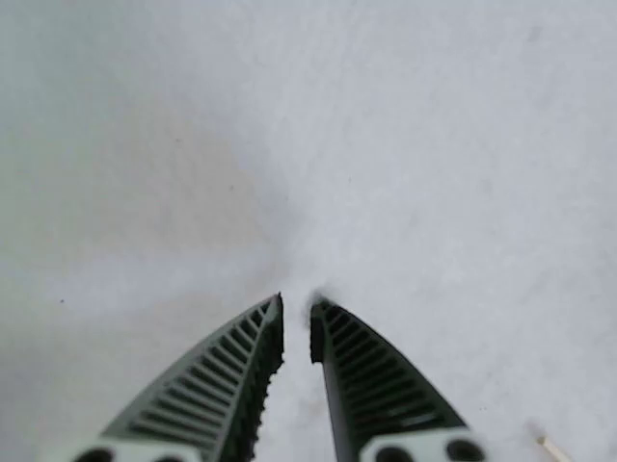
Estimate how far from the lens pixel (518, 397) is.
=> 150 millimetres from the camera.
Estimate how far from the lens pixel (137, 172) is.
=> 139 millimetres from the camera.
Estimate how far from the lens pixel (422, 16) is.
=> 137 millimetres from the camera.
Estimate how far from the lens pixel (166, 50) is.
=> 136 millimetres from the camera.
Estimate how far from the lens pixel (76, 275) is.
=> 142 millimetres from the camera.
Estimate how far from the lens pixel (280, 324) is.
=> 122 millimetres from the camera.
